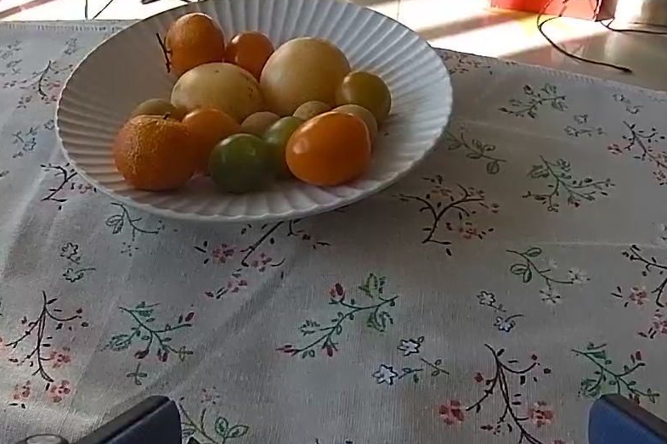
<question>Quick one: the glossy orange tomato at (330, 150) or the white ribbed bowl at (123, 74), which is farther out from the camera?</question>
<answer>The white ribbed bowl</answer>
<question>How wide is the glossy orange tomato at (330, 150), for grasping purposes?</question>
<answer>3.6 cm</answer>
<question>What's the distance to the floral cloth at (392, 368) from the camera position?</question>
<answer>24.8 cm</answer>
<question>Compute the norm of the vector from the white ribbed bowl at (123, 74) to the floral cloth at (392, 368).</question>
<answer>23.0 cm</answer>
